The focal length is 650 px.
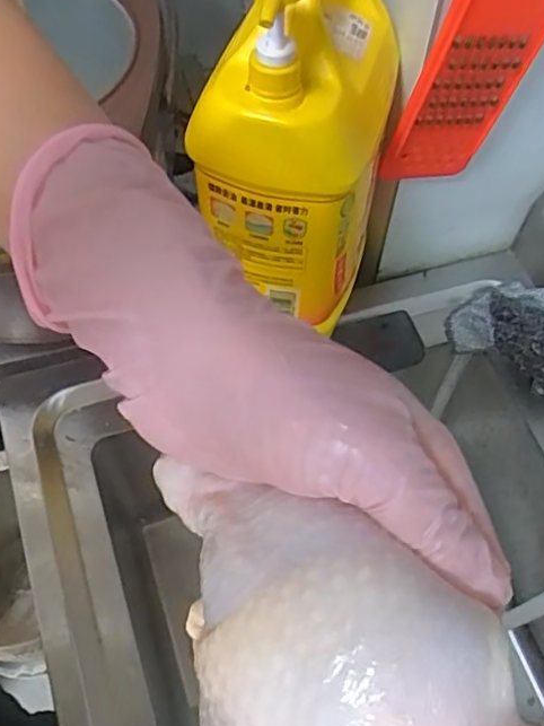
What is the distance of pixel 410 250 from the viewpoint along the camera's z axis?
0.727 m

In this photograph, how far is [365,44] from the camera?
1.675ft

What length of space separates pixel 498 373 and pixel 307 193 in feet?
1.075

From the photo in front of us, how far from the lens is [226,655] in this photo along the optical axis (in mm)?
152

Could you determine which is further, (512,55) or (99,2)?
(99,2)

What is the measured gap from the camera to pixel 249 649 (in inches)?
5.87

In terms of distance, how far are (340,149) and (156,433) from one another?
0.321 metres

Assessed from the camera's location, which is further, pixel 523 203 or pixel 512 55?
pixel 523 203

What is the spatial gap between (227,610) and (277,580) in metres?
0.016

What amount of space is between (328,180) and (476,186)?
0.886 feet

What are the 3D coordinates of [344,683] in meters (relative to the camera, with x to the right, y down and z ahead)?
(0.016, 0.072, 0.139)

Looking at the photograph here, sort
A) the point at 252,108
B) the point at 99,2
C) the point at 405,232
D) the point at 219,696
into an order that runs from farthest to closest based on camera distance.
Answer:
the point at 405,232, the point at 99,2, the point at 252,108, the point at 219,696

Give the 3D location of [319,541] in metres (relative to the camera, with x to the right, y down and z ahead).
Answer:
(0.012, 0.044, 0.156)

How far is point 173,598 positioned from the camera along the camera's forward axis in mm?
748

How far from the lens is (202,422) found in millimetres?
168

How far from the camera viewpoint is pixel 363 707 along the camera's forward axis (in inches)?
5.44

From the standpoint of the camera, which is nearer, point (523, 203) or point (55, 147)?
point (55, 147)

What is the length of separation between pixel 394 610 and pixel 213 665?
1.86 inches

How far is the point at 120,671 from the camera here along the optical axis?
50.7cm

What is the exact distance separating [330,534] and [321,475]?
1.5 cm

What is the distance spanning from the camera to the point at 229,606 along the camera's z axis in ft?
0.511

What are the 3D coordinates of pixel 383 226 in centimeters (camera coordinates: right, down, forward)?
(11.7, -14.0, 69.5)

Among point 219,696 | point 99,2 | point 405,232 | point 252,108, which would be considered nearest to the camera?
point 219,696
